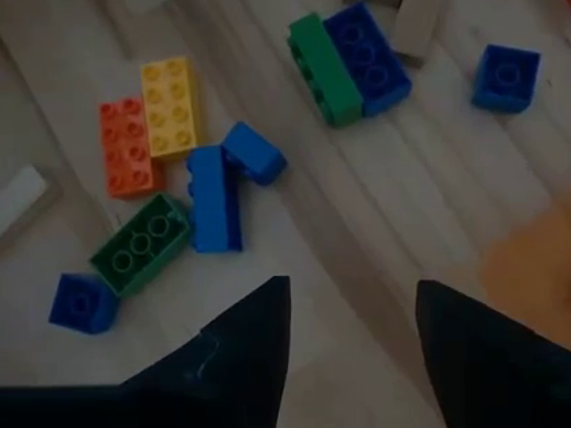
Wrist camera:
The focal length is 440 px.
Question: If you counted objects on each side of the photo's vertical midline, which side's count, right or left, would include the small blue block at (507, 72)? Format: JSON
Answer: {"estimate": "right"}

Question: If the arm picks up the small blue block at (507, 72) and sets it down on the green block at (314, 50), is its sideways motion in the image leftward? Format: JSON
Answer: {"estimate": "yes"}

